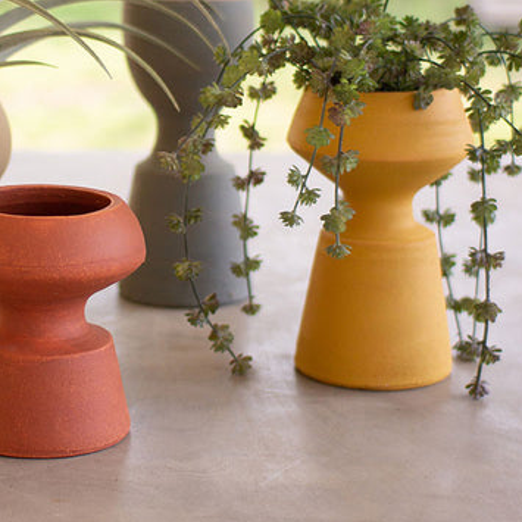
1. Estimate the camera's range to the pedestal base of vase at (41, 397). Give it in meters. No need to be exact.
1.3
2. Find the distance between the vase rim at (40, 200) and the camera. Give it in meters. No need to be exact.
1.4
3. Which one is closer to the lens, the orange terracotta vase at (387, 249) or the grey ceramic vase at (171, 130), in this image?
orange terracotta vase
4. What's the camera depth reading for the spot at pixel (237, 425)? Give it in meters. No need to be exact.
1.3
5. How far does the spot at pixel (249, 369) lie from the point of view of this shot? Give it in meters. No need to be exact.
1.4
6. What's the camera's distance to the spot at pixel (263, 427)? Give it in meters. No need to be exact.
1.3
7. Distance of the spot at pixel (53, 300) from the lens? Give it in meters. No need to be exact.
1.3
